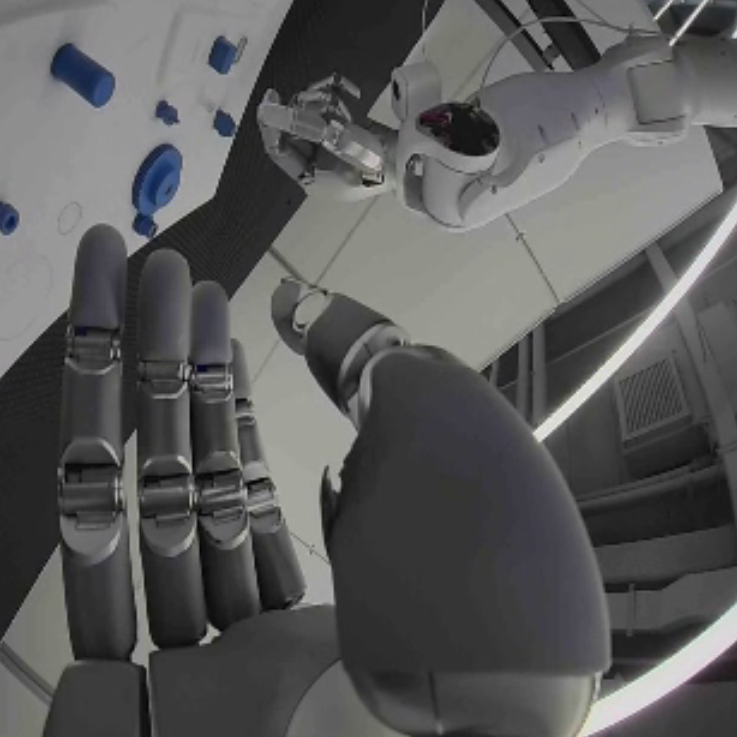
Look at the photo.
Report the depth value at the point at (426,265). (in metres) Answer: It's about 1.69 m away.
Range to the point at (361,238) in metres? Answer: It's about 1.74 m away.
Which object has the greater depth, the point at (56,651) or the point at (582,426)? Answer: The more distant is the point at (582,426).
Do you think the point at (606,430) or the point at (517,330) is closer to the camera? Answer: The point at (517,330) is in front.
